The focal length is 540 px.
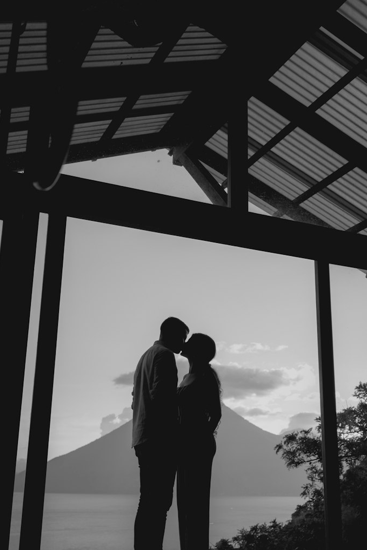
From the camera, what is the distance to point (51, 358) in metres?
3.05

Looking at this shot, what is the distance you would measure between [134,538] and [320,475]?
12.7 feet

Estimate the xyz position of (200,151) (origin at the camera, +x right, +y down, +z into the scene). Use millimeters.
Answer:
(161, -1137, 4927)

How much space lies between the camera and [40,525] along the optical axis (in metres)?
2.83

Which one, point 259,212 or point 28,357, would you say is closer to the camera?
point 28,357

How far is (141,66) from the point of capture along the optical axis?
13.4ft

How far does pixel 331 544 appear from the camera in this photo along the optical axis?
11.5ft

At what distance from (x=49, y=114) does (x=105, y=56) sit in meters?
3.04

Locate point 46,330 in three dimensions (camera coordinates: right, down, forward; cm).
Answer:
(-78, 31, 308)

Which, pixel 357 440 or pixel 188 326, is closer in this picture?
pixel 188 326

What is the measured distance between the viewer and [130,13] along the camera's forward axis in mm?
1852

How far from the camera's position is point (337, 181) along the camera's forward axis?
4.91 meters

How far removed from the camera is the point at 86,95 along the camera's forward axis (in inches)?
151

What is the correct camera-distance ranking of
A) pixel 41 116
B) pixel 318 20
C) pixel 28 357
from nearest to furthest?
pixel 41 116 < pixel 28 357 < pixel 318 20

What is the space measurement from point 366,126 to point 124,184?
2169 mm

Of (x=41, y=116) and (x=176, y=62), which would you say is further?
(x=176, y=62)

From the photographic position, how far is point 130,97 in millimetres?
4267

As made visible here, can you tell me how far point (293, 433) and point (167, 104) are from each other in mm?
4242

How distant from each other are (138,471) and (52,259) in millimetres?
1417

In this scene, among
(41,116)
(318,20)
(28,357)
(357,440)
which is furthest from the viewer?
(357,440)

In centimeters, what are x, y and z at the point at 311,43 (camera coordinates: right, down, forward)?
(97, -176, 405)

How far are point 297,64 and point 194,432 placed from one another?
2949 millimetres

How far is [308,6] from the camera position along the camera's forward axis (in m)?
3.73
